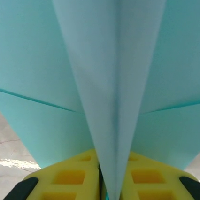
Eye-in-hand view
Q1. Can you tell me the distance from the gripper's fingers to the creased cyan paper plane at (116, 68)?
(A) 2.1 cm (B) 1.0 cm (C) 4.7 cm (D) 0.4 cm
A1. (C)

